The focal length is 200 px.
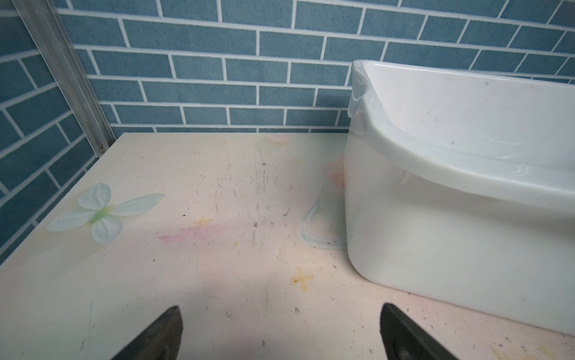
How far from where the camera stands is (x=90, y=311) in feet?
0.564

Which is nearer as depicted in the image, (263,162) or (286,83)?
(263,162)

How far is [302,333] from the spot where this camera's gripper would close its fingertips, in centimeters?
9.2

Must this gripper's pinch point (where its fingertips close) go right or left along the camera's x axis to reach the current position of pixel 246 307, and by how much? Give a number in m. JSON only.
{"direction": "left", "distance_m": 0.029}

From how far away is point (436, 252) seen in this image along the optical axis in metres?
0.144

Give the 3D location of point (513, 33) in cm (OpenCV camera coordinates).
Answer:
(47.7, -31.2, 41.3)

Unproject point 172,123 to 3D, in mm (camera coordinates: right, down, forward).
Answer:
(-226, -144, 425)

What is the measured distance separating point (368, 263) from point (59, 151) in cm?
48.4

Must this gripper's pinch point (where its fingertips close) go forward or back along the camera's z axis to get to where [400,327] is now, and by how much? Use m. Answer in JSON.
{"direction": "back", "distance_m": 0.018}

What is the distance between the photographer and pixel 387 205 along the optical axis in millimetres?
137

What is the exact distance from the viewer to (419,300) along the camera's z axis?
0.637 feet

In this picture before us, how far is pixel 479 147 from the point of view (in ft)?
1.119

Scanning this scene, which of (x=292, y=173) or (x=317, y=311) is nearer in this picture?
(x=317, y=311)

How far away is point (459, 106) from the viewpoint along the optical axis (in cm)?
32.0

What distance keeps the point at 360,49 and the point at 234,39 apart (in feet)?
0.791

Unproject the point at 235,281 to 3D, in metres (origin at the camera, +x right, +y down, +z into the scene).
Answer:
(-0.043, 0.077, 0.197)

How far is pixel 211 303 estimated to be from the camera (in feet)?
0.592

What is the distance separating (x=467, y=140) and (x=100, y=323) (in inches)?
20.94

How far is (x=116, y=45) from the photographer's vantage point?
0.335m

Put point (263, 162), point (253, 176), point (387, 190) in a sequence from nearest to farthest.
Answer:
point (387, 190)
point (253, 176)
point (263, 162)

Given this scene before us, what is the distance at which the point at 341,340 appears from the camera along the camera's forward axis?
0.161m

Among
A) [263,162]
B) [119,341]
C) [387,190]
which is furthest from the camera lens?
[263,162]

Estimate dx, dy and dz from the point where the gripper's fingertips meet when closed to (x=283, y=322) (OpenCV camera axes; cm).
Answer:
(0.4, 4.9, 7.7)

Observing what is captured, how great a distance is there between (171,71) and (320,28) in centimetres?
27.9

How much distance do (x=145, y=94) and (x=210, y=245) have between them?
33.5cm

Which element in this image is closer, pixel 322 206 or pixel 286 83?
pixel 322 206

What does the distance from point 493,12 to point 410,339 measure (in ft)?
1.995
